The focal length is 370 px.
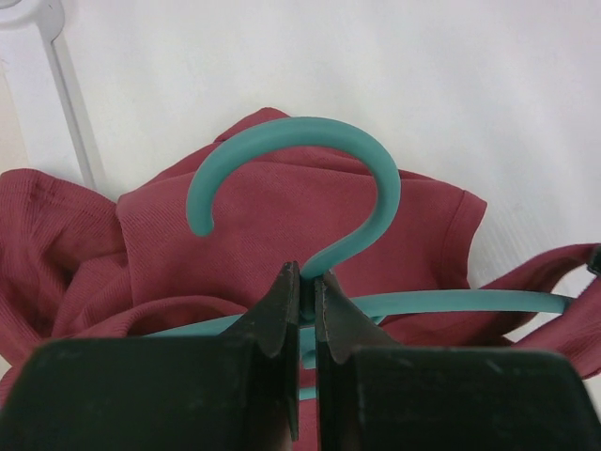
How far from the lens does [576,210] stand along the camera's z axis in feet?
0.995

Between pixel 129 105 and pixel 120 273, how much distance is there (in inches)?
5.46

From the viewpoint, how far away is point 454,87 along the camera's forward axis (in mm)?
314

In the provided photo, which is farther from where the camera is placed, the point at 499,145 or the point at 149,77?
the point at 499,145

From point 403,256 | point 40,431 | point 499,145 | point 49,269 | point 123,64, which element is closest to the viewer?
point 40,431

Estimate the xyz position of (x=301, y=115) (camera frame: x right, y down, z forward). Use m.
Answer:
(-0.003, -0.088, 0.290)

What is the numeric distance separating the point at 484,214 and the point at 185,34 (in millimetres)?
280

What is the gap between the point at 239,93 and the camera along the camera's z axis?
0.288 metres

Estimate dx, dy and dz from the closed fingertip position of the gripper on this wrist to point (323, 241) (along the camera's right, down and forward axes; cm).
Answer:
(1.1, -0.9, 10.0)

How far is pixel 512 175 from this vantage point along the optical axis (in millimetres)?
303

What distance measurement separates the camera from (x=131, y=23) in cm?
29.0

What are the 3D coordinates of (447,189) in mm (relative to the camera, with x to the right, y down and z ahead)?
(105, -27, 270)

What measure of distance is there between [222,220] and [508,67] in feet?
0.954

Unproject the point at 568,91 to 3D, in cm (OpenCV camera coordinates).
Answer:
(23.9, -12.2, 32.9)

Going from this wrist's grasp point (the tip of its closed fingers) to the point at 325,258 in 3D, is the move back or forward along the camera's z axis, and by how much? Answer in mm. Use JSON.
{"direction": "back", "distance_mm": 27}

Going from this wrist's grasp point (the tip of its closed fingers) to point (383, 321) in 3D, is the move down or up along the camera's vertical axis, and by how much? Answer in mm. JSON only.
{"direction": "down", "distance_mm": 47}

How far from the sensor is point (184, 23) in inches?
11.64

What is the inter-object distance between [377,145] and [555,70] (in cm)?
34.3

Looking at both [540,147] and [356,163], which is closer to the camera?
[356,163]

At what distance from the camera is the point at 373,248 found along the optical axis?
257mm

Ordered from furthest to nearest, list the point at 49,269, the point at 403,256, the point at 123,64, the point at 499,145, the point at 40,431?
1. the point at 499,145
2. the point at 123,64
3. the point at 403,256
4. the point at 49,269
5. the point at 40,431

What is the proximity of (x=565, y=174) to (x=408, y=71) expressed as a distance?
16.0cm

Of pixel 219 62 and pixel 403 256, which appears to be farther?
pixel 219 62

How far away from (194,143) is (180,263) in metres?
0.107

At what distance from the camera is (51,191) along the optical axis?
0.222 metres

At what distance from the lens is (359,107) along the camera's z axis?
0.298 m

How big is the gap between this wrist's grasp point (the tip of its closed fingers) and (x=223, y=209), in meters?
0.094
